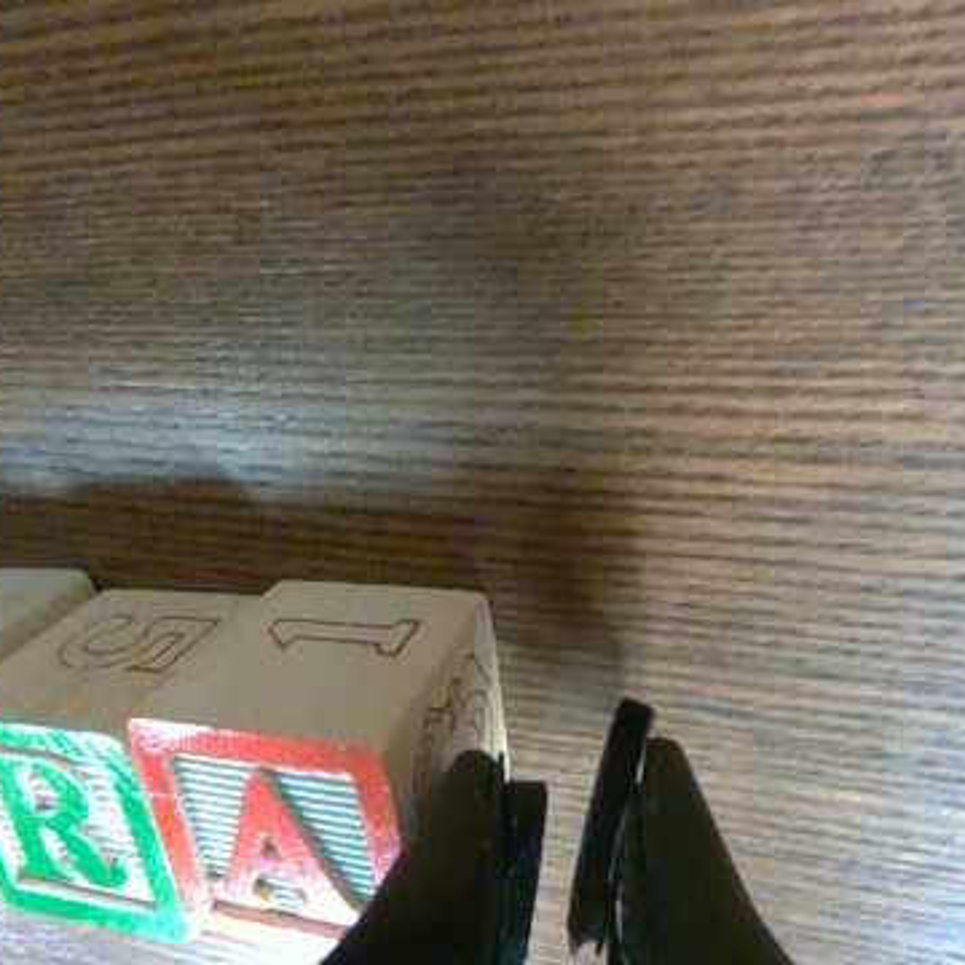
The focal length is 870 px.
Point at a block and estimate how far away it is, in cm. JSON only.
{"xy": [25, 727], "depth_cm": 9.7}
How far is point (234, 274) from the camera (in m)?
0.102
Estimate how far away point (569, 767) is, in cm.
11.4
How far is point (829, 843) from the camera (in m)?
0.106
